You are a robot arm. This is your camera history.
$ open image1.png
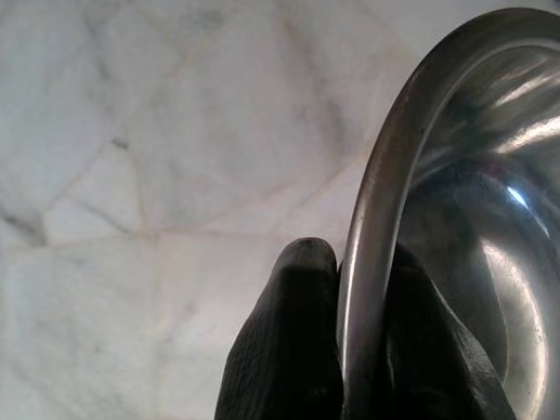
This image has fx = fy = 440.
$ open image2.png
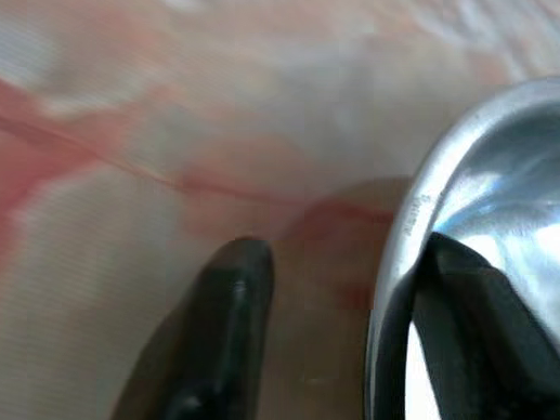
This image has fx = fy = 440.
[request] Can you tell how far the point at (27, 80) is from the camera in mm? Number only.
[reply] 117
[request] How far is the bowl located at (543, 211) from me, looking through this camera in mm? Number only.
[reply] 154
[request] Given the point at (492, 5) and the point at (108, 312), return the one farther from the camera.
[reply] point at (492, 5)
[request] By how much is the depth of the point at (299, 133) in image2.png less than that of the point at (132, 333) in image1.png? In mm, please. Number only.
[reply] 639
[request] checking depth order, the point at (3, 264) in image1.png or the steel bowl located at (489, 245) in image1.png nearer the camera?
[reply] steel bowl located at (489, 245) in image1.png
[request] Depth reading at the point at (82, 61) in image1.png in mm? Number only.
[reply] 842
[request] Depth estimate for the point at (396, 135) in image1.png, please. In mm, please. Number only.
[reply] 73
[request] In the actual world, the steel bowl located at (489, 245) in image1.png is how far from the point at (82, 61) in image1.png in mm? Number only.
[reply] 871
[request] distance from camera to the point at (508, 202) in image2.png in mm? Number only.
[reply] 148
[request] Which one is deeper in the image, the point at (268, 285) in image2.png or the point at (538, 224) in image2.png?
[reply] point at (538, 224) in image2.png
